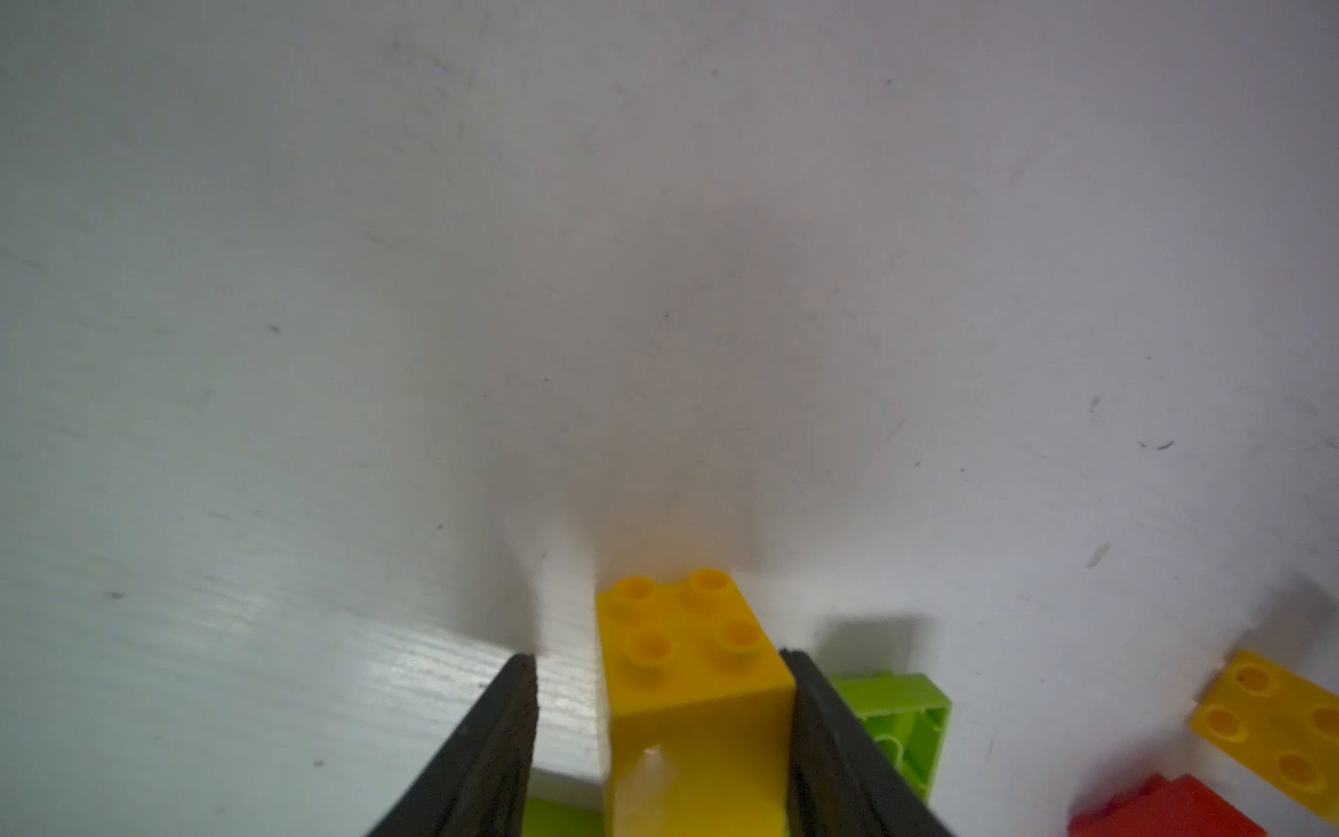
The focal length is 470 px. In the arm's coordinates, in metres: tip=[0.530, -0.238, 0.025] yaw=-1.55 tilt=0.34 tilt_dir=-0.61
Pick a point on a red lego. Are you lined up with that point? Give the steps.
Red lego: pixel (1164, 809)
Going straight down, the gripper lands at: (656, 684)
Offset right in the picture: about 0.169 m
Offset up in the picture: about -0.079 m
Picture right, in the arm's axes = (cos(yaw), sin(yaw)) = (cos(-1.55), sin(-1.55)) = (0.021, -1.000)
Picture up, in the arm's axes = (-sin(yaw), cos(yaw)) = (1.000, 0.021)
Move = offset right * picture right + offset up * picture up = 0.169 * (0.021, -1.000) + (-0.079) * (1.000, 0.021) = (-0.075, -0.171) m
New position = tip + move = (0.530, -0.238) + (-0.075, -0.171) = (0.455, -0.409) m
Distance to move = sqrt((-0.075)^2 + (-0.171)^2) = 0.187 m
Lined up (within 0.02 m)? 0.187 >= 0.02, so no
